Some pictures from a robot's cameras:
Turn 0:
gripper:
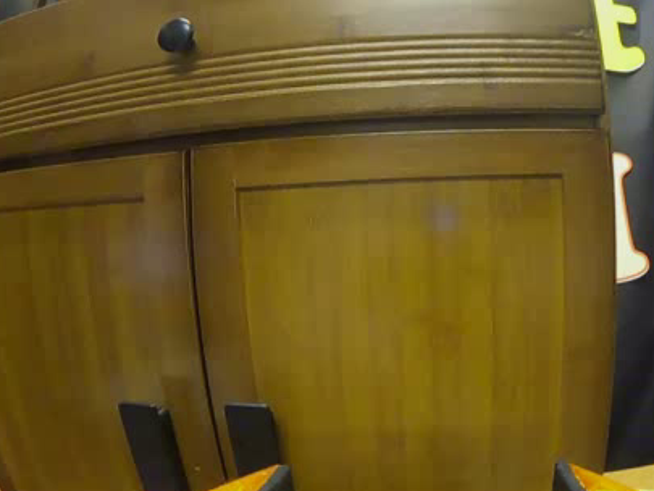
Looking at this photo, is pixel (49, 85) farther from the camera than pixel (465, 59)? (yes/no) yes
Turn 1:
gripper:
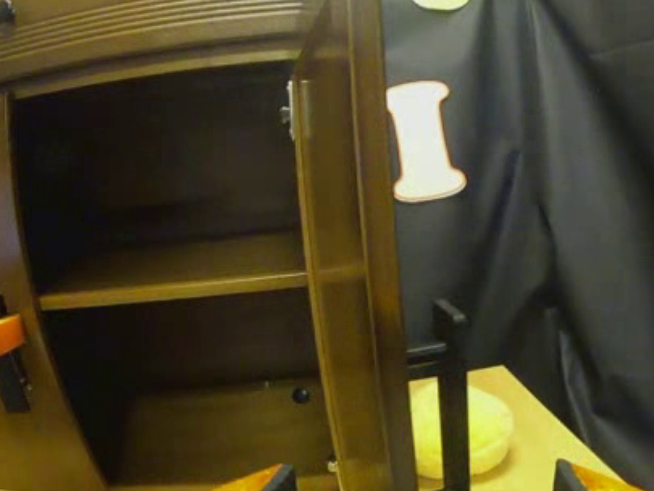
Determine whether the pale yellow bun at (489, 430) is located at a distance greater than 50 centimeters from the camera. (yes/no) no
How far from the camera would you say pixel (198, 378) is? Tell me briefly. The depth is 49.9 centimeters.
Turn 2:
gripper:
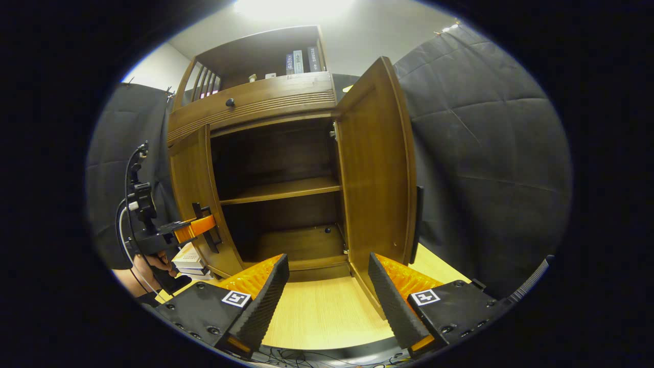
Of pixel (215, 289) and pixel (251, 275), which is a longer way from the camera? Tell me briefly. pixel (251, 275)
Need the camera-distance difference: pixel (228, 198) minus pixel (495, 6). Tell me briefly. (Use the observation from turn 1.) Something like 8.3 centimeters.
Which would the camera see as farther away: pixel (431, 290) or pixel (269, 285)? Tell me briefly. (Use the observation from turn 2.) Pixel (269, 285), it's more distant.
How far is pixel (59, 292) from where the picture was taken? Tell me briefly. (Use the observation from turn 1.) 23.6 centimeters, roughly.
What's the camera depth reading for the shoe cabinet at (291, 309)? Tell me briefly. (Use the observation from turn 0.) The shoe cabinet at (291, 309) sits about 33.9 centimeters away.
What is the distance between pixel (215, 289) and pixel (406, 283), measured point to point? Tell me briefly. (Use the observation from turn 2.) Around 12.1 centimeters.
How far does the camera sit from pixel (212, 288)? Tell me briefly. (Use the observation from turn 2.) Roughly 6.1 centimeters from the viewpoint.
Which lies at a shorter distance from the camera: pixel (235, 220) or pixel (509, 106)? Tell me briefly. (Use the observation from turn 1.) I'd say pixel (509, 106).
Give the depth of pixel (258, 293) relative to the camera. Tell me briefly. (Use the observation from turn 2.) That's 7.4 centimeters.
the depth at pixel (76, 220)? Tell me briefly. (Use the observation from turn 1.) About 45.1 centimeters.
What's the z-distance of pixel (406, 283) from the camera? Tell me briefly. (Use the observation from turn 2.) Pixel (406, 283) sits about 8.4 centimeters away.
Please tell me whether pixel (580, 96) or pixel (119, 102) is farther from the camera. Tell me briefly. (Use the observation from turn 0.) That would be pixel (119, 102).
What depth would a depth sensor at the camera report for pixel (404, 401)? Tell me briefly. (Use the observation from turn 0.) Somewhere near 33.2 centimeters.
